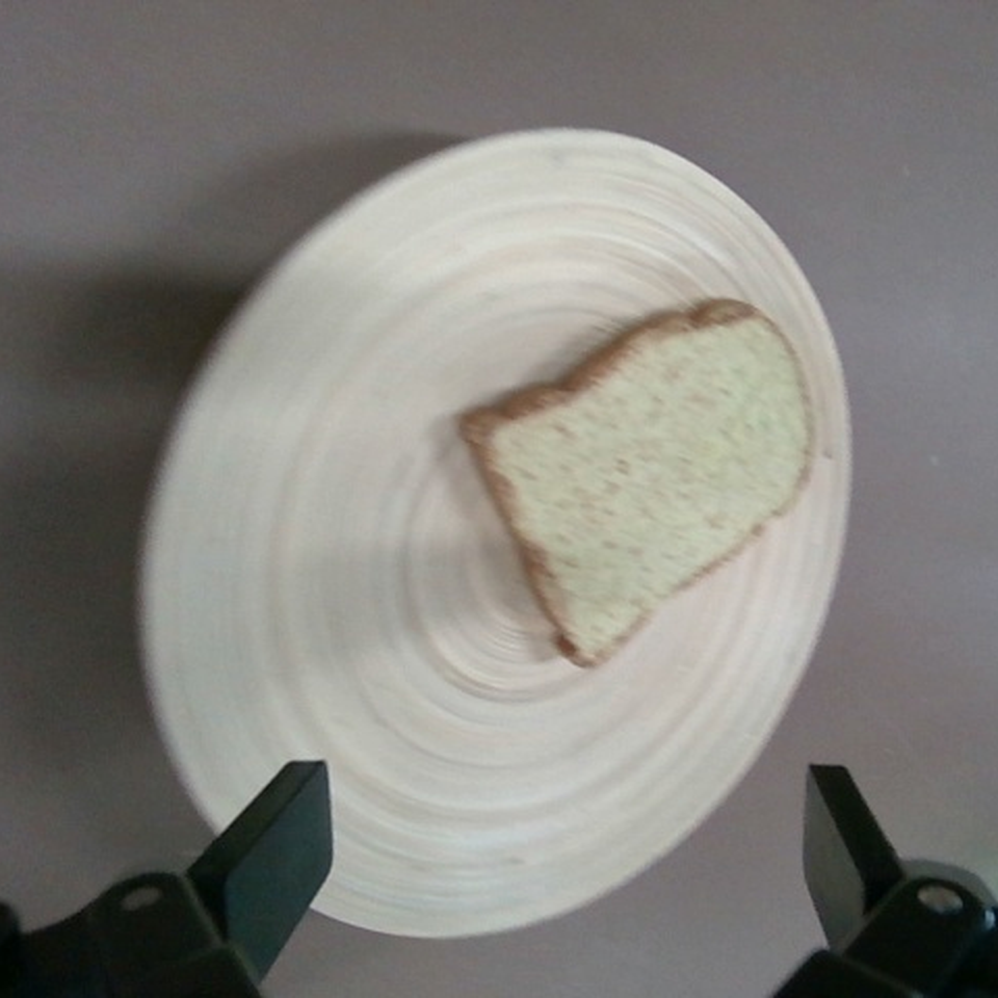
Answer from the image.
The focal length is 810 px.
which direction does the plate at 342,614 need to be dragged to reach the bread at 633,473, right or left? right
Would the fingertips go beyond being level with the bread if the gripper moved 7 cm the way it points? no
In this image, which way should the gripper move vertically to get farther from the plate at 342,614? Answer up or down. down
